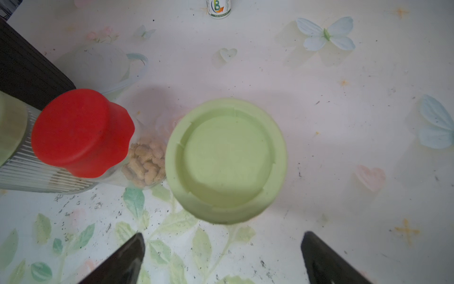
Input: How far should the hand move laterally to line up with the red lid?
Output: Left: 11.0 centimeters.
Input: From the wrist camera's point of view, how high or low is the red lid relative to the gripper's aim?
Output: Up: 4.3 centimeters.
Input: how far do the fingers have to go forward to get to the red lid
Output: About 5.2 centimeters.
